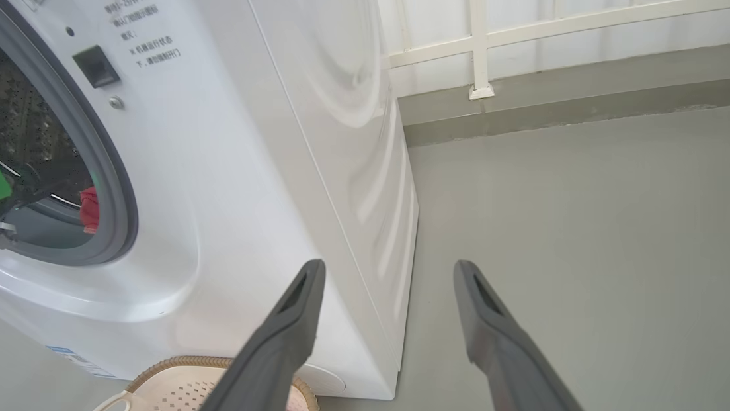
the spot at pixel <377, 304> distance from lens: 36 centimeters
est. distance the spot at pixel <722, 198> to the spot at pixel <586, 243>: 27 centimeters
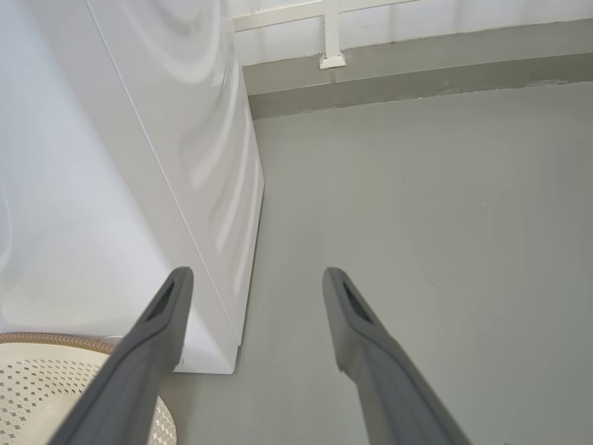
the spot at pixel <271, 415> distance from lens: 39 centimeters
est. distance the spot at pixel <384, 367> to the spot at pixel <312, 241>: 52 centimeters
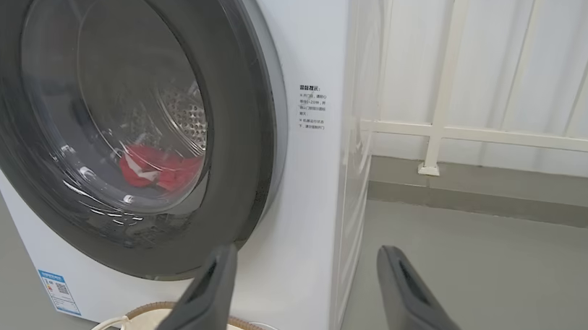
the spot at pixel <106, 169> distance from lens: 57 centimeters
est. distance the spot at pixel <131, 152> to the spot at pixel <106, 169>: 5 centimeters
